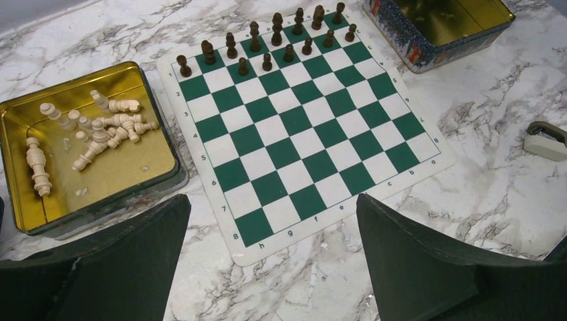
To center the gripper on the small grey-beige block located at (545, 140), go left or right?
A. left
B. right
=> B
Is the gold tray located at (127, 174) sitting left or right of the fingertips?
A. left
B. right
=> A
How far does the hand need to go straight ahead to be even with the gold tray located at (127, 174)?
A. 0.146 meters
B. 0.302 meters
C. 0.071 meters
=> A
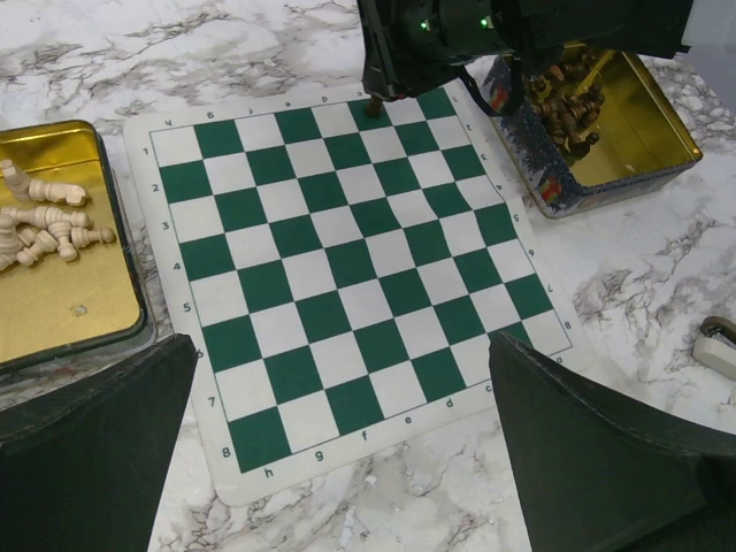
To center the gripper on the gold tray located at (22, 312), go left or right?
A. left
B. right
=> A
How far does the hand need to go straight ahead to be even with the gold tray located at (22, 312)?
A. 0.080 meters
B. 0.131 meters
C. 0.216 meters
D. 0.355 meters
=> B
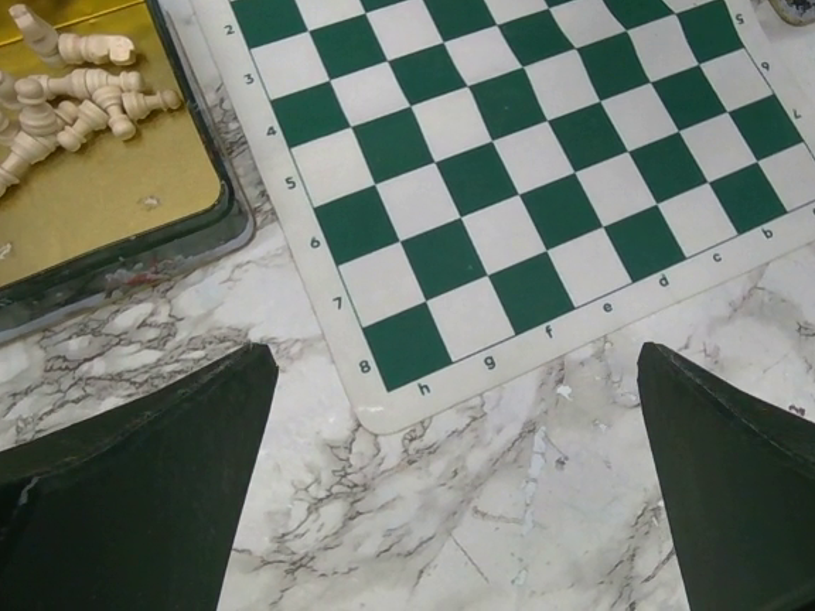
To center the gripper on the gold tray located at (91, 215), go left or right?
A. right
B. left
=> B
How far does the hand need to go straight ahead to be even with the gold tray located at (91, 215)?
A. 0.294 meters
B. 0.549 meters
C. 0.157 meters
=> C
